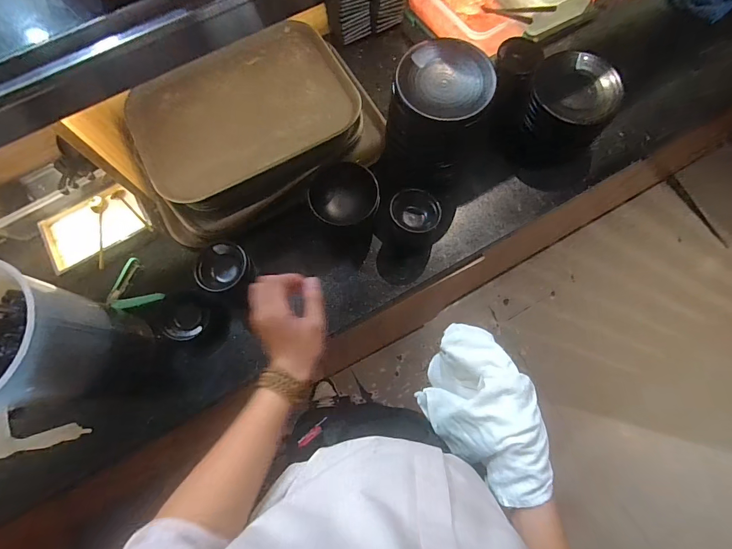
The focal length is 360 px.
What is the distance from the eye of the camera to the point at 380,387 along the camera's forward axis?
4.563 feet

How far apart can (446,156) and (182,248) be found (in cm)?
50.8

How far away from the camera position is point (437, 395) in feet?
1.724

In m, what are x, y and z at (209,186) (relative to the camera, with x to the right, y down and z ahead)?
(-0.274, -0.154, 0.622)

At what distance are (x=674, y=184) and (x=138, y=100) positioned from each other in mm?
2064

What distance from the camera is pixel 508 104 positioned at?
24.54 inches

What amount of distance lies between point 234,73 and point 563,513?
202.0 cm

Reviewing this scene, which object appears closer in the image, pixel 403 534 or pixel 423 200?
pixel 403 534

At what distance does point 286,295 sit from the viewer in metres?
0.442

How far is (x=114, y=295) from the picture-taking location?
61.5 cm

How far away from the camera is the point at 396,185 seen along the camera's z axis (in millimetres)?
638

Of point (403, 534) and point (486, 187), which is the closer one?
point (403, 534)

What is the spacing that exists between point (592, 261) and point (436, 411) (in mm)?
1363

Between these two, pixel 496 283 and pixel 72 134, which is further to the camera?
pixel 496 283

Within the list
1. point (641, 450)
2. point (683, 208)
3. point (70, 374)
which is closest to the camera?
point (70, 374)

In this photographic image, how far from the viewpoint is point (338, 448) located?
406mm

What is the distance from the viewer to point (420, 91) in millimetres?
505

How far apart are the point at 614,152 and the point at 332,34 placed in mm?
626

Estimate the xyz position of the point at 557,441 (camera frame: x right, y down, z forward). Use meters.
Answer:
(0.868, 0.756, 1.609)

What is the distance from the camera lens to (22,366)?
0.373 metres

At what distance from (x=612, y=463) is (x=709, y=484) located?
0.293m

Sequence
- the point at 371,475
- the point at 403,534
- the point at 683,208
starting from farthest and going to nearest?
the point at 683,208 → the point at 371,475 → the point at 403,534

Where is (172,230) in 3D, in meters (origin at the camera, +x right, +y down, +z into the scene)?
(-0.353, -0.080, 0.648)
